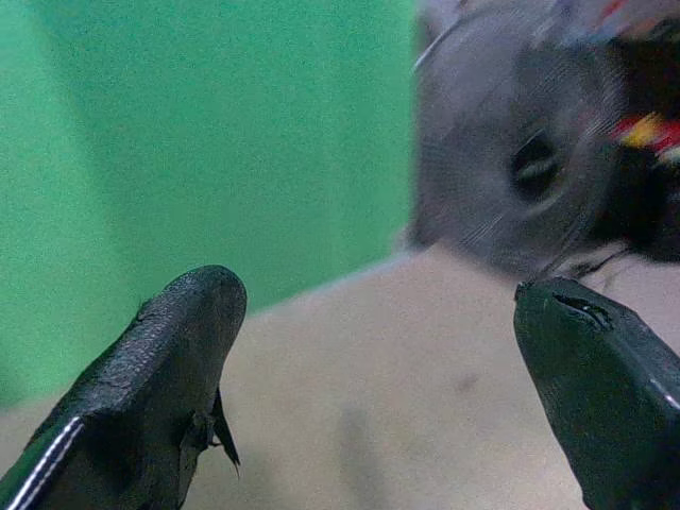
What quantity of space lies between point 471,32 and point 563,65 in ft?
0.52

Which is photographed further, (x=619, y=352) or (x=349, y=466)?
(x=349, y=466)

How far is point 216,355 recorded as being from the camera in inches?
3.34

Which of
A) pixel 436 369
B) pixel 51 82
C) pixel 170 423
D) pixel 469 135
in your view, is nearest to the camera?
pixel 170 423

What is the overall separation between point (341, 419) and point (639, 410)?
23.5cm

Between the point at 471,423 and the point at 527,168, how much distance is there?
0.50 meters

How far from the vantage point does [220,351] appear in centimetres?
8.7

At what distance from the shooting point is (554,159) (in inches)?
26.23

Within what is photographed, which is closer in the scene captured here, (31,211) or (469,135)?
(31,211)

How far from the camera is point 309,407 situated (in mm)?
288

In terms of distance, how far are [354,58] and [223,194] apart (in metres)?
0.14

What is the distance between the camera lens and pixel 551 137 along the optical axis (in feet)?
2.15

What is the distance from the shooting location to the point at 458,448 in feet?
0.83

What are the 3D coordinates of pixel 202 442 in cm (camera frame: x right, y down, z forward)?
(-2.6, 3.4, 7.9)

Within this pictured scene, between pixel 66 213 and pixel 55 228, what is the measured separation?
0.01 meters

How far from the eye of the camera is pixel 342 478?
0.24 m

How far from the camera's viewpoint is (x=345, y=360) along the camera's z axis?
0.33 m

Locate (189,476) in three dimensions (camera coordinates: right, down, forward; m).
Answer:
(-0.027, 0.039, 0.076)

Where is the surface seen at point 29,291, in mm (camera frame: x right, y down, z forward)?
(-193, 22, 265)

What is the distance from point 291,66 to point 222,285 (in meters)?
0.26

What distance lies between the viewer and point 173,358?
0.07 meters

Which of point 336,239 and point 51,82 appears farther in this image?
point 336,239

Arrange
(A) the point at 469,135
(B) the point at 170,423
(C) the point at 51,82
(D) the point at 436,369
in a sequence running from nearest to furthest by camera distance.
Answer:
(B) the point at 170,423
(C) the point at 51,82
(D) the point at 436,369
(A) the point at 469,135
